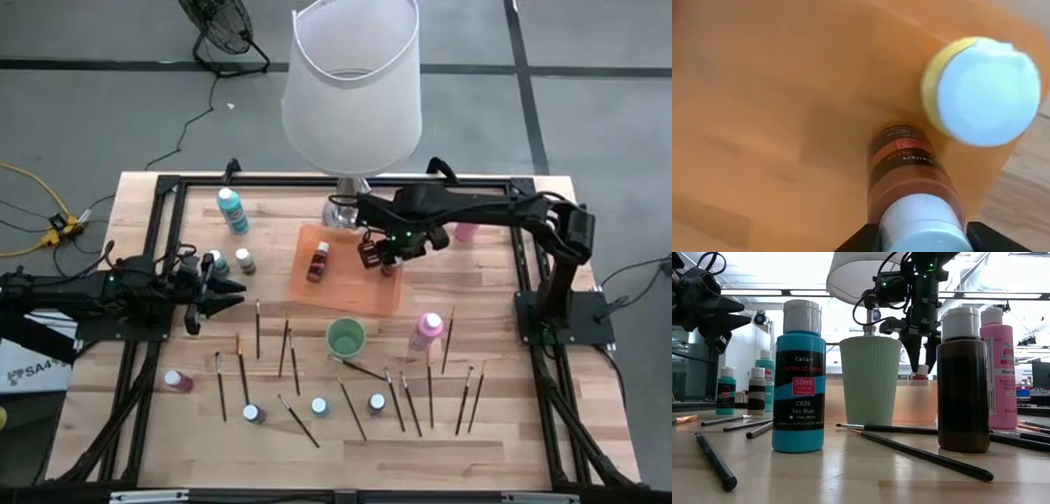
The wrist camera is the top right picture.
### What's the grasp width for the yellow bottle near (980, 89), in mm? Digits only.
27

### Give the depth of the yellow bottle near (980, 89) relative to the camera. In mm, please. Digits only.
89

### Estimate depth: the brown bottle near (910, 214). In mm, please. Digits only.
107

